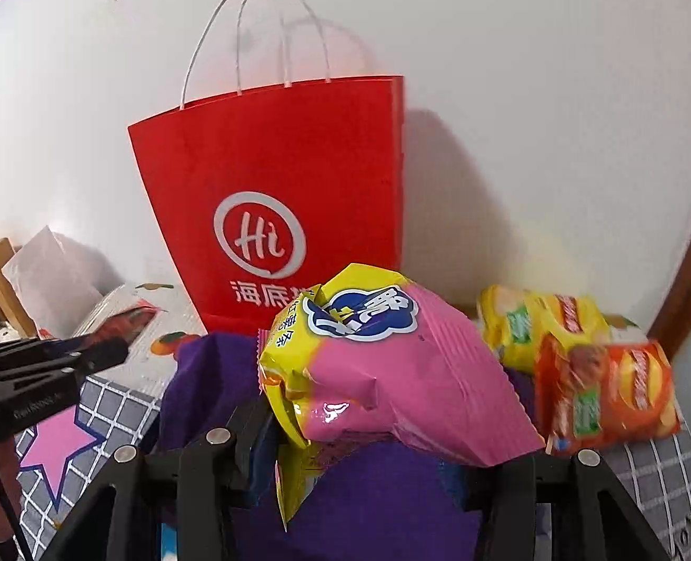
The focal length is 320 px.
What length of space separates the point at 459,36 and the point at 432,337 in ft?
1.02

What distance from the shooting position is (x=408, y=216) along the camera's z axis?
36.1cm

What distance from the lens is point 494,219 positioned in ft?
1.12

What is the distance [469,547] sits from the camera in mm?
169

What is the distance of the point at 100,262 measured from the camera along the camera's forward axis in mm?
499

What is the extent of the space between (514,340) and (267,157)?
0.28m

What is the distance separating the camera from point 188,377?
29.1 centimetres

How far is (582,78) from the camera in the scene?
0.22m

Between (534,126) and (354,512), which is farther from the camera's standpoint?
(534,126)

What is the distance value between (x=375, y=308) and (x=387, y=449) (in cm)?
21.2

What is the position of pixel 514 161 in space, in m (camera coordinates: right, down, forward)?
(0.182, -0.131, 0.300)

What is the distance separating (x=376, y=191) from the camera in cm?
22.1

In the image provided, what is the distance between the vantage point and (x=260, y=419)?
81 millimetres

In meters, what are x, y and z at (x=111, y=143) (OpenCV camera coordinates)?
(-0.347, -0.206, 0.355)

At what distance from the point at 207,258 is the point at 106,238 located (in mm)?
351

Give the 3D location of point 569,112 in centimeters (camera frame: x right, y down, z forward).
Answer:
(23.6, -18.4, 25.1)

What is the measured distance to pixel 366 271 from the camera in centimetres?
11.6

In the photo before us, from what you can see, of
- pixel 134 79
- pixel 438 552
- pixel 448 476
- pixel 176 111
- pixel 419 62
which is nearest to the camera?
pixel 448 476

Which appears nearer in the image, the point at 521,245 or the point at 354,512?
the point at 354,512

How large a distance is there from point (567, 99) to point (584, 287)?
0.849 ft

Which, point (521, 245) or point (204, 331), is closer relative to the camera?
point (521, 245)

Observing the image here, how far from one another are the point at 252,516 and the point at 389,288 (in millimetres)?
234

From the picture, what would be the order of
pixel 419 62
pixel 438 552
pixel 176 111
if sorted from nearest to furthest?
pixel 438 552 → pixel 176 111 → pixel 419 62
